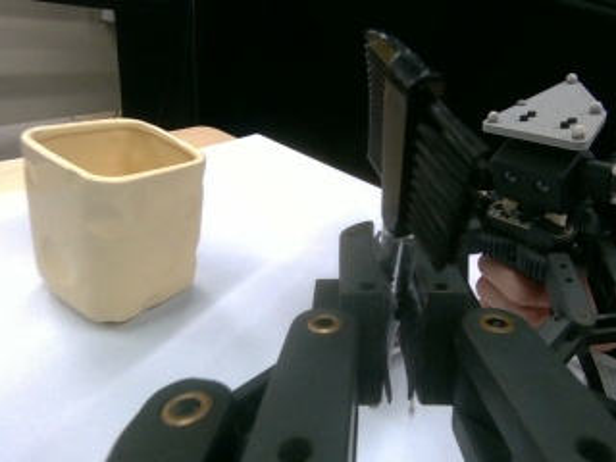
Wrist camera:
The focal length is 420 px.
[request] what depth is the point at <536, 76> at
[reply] 36 in
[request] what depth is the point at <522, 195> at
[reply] 8 in
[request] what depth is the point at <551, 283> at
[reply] 8 in
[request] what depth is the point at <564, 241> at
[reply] 8 in
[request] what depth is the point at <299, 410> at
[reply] 2 in
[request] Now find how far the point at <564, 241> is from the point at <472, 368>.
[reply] 7 in
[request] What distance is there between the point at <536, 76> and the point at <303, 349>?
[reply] 42 in
